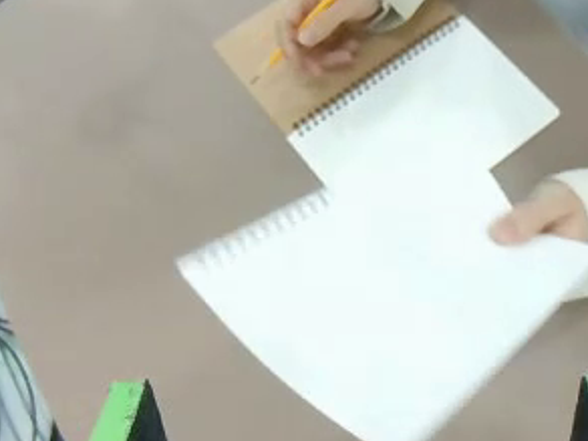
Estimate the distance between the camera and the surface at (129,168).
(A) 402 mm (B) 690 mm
B

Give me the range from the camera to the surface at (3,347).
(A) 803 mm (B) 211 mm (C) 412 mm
A

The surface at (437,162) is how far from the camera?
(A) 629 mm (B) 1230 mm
A

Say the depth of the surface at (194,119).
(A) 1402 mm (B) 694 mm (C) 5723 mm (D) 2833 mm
B

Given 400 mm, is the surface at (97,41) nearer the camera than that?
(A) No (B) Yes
A

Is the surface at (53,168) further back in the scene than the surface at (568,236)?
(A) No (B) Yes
B

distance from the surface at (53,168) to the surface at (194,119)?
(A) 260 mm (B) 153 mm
B

